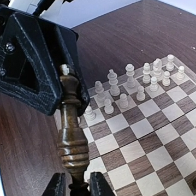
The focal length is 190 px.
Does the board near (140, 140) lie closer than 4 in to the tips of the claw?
no
